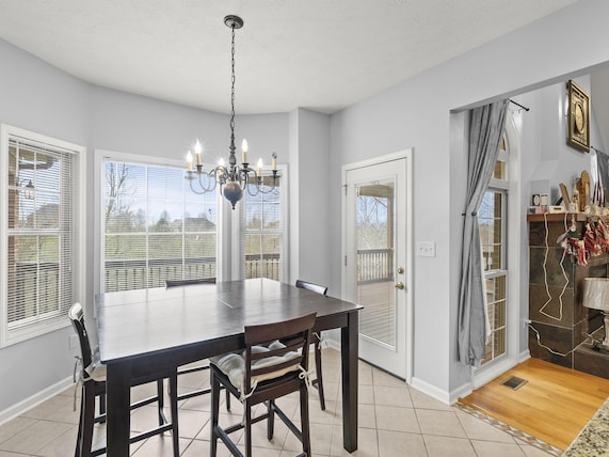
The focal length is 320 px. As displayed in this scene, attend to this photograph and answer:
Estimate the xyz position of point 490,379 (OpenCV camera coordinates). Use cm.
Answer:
(175, 142, 301)

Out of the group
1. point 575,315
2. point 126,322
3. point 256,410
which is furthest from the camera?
point 575,315

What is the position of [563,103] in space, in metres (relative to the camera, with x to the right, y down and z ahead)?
(2.88, -1.39, 3.54)

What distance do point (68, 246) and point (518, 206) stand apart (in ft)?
14.5

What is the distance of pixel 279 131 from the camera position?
12.9ft

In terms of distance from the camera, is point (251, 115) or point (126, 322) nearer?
point (126, 322)

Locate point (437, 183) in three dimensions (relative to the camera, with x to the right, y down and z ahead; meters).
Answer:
(1.13, -0.38, 2.72)

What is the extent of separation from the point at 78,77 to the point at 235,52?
1.60 meters

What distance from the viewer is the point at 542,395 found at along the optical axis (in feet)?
8.92

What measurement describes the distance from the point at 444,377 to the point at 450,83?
7.93ft

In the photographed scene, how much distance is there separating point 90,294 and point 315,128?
9.66 ft

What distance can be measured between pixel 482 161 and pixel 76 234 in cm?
371

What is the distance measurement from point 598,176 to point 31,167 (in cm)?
671

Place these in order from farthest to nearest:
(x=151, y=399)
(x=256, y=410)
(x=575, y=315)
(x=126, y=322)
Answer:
(x=575, y=315) > (x=256, y=410) > (x=151, y=399) > (x=126, y=322)

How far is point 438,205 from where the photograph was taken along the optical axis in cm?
271

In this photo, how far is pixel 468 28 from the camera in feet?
7.27

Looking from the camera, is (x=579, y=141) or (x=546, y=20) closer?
(x=546, y=20)

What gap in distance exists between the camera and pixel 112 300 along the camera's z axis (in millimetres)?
2366

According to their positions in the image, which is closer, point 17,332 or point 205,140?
point 17,332

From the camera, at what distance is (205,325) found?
5.87 feet

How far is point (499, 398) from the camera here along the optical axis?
2.69m

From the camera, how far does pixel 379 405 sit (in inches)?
103

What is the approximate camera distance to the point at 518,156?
3.28 metres
